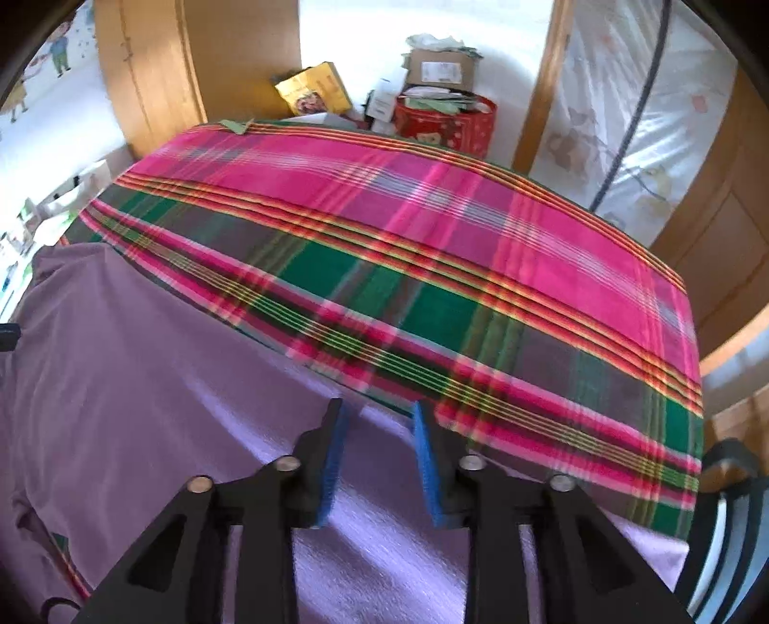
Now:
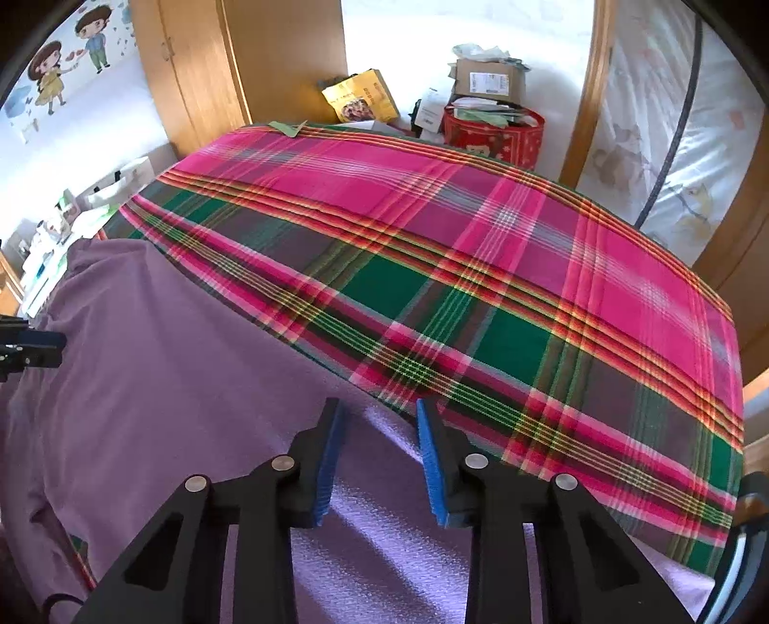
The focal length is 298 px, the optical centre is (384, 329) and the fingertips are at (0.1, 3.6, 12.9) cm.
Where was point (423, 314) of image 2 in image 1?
[353, 291]
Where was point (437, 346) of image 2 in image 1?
[366, 320]
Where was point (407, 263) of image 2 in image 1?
[340, 247]
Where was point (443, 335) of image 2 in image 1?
[372, 309]
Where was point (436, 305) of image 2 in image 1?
[365, 283]
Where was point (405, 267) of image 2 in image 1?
[338, 250]
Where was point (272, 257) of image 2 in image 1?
[217, 249]
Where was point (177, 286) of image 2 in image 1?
[136, 285]
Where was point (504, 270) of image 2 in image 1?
[434, 247]
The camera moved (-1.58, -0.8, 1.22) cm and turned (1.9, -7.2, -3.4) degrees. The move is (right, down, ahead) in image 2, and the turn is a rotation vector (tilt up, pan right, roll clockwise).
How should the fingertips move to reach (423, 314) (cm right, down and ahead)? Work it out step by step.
In image 1: (353, 291)
Lens distortion: small
Without the rotation = (353, 291) rotated by (-1.9, 7.2, 3.4) degrees = (393, 301)
Shift in x = 393 - 423 = -30 px
Pixels from centre = 393 - 384 = 9 px
Depth = (focal length * move right - pixels from centre * move ahead) / shift = (298 * (-1.58) - 9 * 1.22) / (-30) = (-470.84 - 10.98) / (-30) = -481.82 / (-30) = 16.1 cm
Right of the camera = (x - centre x) * depth / focal length = (423 - 384) * 16.1 / 298 = 2.1 cm
Down from the camera = (y - centre y) * depth / focal length = (314 - 329) * 16.1 / 298 = -0.8 cm
Offset = (right, down, depth) - fingertips = (2.1, -0.8, 16.1) - (0.1, 3.6, 12.9) = (2.0, -4.4, 3.2) cm
Between the fingers? no
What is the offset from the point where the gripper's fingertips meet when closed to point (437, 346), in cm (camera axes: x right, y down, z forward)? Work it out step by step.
In image 1: (366, 320)
Lens distortion: small
Without the rotation = (366, 320) rotated by (-1.9, 7.2, 3.4) degrees = (404, 330)
Shift in x = 404 - 437 = -33 px
Pixels from centre = 404 - 384 = 20 px
Depth = (focal length * move right - pixels from centre * move ahead) / shift = (298 * (-1.58) - 20 * 1.22) / (-33) = (-470.84 - 24.4) / (-33) = -495.24 / (-33) = 15.0 cm
Right of the camera = (x - centre x) * depth / focal length = (437 - 384) * 15.0 / 298 = 2.7 cm
Down from the camera = (y - centre y) * depth / focal length = (346 - 329) * 15.0 / 298 = 0.9 cm
Offset = (right, down, depth) - fingertips = (2.7, 0.9, 15.0) - (0.1, 3.6, 12.9) = (2.6, -2.7, 2.1) cm
Between the fingers? no
